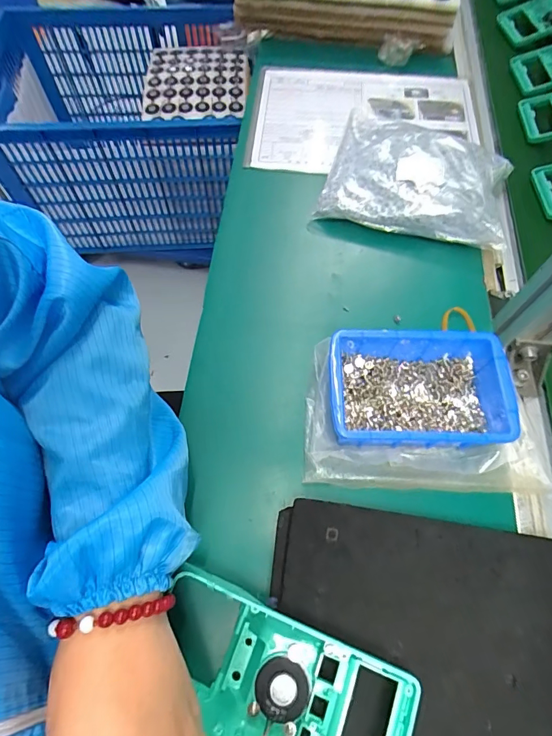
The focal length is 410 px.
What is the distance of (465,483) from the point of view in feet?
1.118

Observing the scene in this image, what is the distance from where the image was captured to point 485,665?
0.889 feet

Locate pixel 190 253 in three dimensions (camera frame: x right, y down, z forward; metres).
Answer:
(-0.250, -0.337, 1.198)

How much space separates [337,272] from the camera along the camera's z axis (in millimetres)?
442

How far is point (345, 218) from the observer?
1.551 ft

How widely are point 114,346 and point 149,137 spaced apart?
0.775 meters

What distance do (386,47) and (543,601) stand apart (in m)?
0.713

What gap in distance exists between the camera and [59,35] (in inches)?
39.62

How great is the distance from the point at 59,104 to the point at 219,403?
1.271 meters

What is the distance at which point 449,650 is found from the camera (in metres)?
0.272

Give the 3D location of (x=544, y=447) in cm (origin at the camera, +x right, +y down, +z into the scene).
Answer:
(24.4, 7.2, 37.0)

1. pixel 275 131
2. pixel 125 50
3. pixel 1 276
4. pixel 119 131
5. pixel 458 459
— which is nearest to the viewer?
pixel 1 276

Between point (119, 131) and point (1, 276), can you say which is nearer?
point (1, 276)

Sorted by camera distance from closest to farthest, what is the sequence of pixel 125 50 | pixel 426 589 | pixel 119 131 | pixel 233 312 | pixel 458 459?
pixel 426 589 → pixel 458 459 → pixel 233 312 → pixel 119 131 → pixel 125 50

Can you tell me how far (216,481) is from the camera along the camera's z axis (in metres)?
0.430

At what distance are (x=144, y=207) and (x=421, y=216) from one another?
0.801m

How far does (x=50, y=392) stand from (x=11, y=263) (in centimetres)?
8.3

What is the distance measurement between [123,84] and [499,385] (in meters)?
1.276

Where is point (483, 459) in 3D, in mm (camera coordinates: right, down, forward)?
(180, 79, 352)

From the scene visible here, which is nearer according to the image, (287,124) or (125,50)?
(287,124)

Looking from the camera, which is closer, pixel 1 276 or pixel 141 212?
pixel 1 276

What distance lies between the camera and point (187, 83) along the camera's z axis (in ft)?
3.119

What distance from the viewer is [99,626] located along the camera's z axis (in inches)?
8.58
